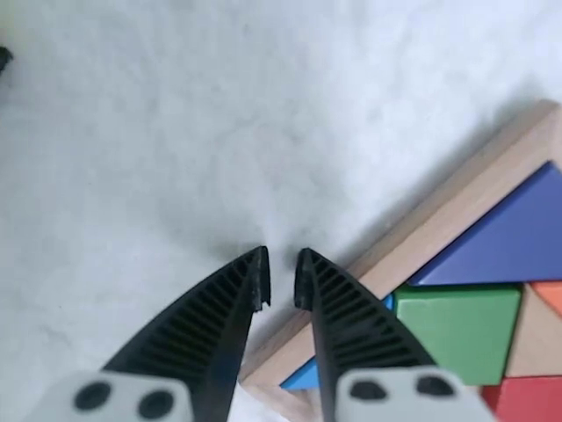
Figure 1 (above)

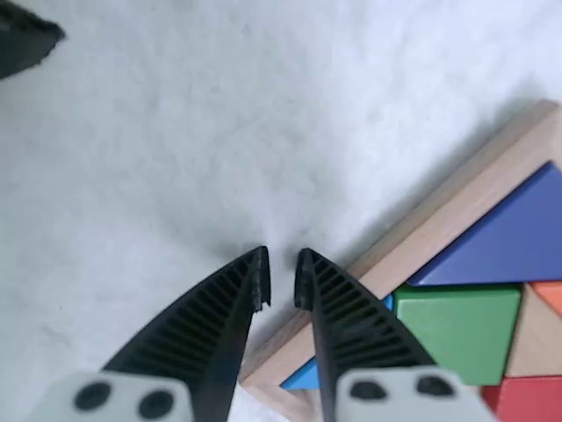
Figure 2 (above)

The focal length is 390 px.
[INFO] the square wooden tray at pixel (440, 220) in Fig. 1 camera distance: 0.107 m
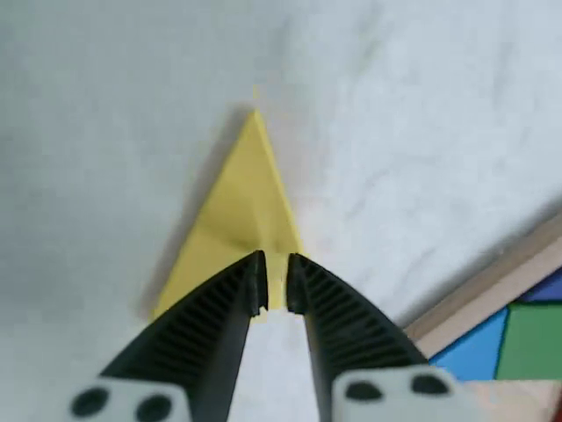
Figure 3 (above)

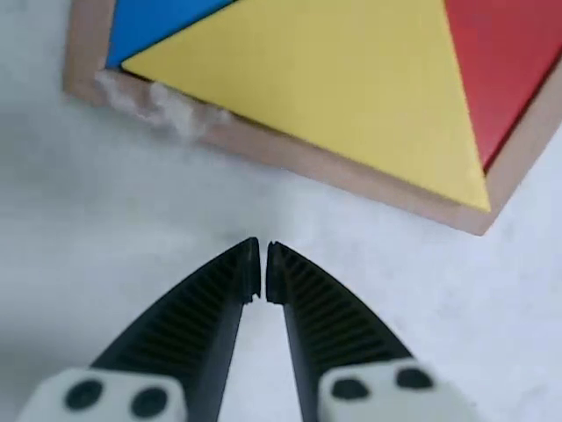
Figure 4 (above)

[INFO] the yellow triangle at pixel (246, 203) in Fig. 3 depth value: 0.136 m
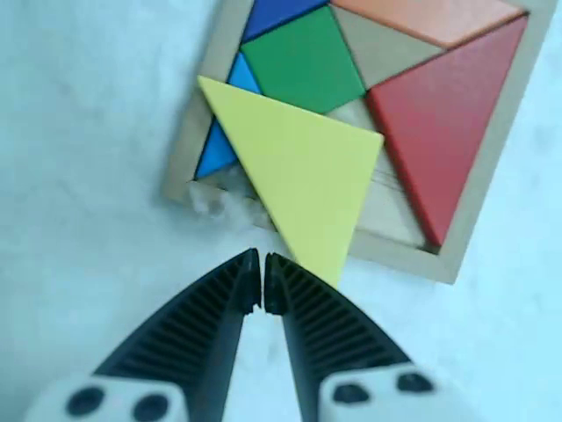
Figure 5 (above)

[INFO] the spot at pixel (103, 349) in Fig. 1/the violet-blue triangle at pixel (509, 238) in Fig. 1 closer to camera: the violet-blue triangle at pixel (509, 238) in Fig. 1
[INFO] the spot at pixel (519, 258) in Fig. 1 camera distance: 0.109 m
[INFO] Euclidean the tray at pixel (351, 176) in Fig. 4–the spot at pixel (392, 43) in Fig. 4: 0.039 m
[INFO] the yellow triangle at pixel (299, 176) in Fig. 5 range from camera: 0.154 m
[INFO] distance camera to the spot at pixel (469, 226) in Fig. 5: 0.165 m
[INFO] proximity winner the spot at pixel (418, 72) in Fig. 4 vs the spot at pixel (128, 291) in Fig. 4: the spot at pixel (418, 72) in Fig. 4
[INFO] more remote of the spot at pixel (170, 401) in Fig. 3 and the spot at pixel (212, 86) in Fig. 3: the spot at pixel (212, 86) in Fig. 3
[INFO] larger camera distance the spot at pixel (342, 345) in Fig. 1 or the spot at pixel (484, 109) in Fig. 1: the spot at pixel (484, 109) in Fig. 1
